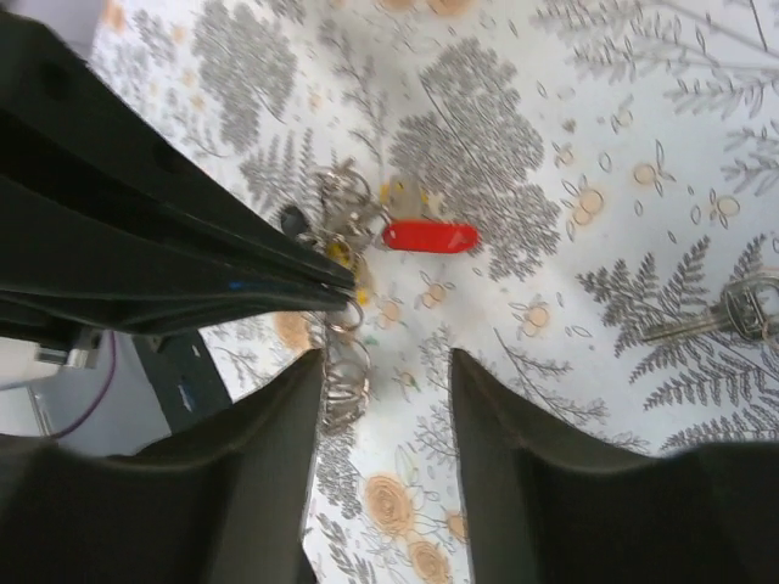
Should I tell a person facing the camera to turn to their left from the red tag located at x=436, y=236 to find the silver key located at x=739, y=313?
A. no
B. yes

B.

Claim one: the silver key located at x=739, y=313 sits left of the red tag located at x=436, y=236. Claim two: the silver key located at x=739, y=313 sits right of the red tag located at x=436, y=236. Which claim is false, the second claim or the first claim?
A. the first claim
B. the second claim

A.

